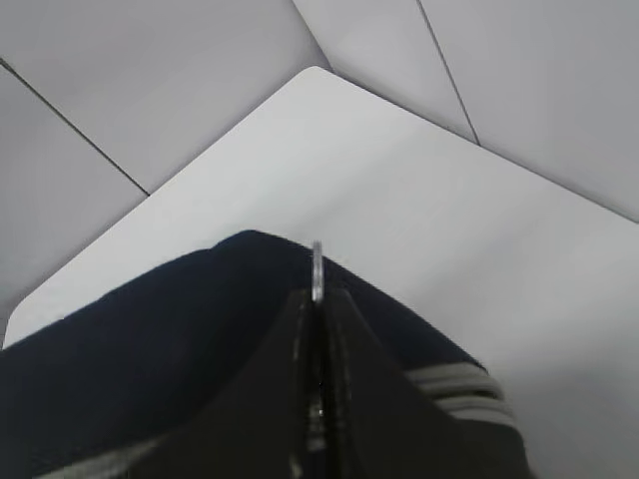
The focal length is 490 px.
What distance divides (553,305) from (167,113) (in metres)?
0.624

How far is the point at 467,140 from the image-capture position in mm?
473

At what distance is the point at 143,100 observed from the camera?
28.60 inches

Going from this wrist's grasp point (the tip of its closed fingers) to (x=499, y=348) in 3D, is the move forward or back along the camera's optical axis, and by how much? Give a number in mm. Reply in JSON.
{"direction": "forward", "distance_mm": 182}

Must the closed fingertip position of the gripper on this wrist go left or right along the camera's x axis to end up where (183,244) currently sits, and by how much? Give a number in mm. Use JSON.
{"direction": "left", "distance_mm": 177}

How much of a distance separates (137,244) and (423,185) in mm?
448

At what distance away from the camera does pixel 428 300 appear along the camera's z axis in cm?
36.0

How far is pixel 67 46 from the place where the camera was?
655 millimetres

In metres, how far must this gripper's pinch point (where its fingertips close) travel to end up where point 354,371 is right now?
0.040

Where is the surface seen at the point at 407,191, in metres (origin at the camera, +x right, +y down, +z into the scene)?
(0.080, -0.028, 0.455)

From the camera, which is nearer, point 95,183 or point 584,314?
point 584,314

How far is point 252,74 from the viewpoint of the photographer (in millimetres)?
775

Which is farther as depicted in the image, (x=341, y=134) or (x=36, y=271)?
(x=36, y=271)

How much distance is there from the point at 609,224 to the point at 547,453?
0.504 ft

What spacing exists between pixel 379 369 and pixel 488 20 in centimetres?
28.9

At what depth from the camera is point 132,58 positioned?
0.693 m

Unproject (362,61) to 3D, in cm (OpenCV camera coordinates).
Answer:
(5.1, -20.1, 61.5)

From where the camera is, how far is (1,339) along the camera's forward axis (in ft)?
2.485

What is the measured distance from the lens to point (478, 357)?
0.307m

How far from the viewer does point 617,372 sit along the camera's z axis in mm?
259

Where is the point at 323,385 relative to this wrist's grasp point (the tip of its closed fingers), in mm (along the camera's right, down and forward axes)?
(2, 10, -16)

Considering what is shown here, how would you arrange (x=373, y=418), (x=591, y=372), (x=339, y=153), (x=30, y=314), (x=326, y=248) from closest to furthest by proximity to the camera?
(x=373, y=418) < (x=591, y=372) < (x=326, y=248) < (x=339, y=153) < (x=30, y=314)

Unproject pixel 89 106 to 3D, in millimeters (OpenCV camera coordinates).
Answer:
(-331, -164, 702)

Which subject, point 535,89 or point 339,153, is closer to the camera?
point 535,89

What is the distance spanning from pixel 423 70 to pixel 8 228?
64.5 cm

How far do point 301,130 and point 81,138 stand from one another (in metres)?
0.327

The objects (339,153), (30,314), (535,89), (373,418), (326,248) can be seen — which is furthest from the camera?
(30,314)
